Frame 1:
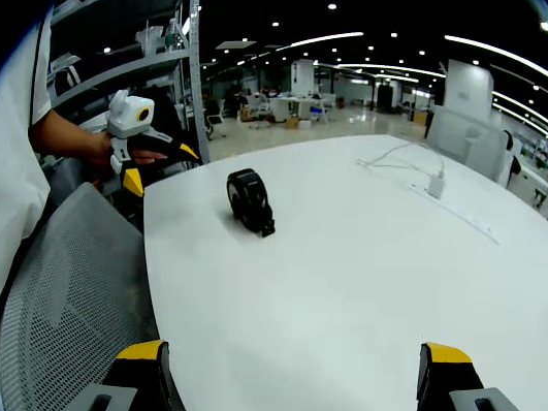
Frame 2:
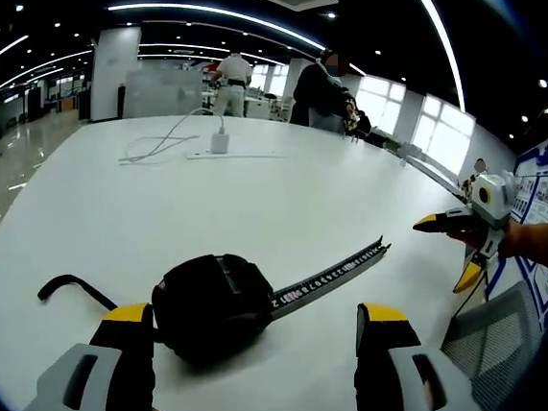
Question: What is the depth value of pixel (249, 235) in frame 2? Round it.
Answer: approximately 27 cm

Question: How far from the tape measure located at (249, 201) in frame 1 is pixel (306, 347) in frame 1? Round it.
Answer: approximately 22 cm

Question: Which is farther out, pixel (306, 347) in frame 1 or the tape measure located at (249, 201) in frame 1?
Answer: the tape measure located at (249, 201) in frame 1

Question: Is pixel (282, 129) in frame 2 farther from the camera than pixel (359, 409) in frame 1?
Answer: yes

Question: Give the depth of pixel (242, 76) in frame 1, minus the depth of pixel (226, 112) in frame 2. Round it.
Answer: 267 cm

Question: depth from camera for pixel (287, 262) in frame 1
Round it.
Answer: approximately 27 cm

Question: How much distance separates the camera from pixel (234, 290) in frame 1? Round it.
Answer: approximately 24 cm

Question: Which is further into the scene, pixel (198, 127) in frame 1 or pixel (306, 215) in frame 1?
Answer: pixel (198, 127) in frame 1

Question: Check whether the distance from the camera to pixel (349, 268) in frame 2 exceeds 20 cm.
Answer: yes

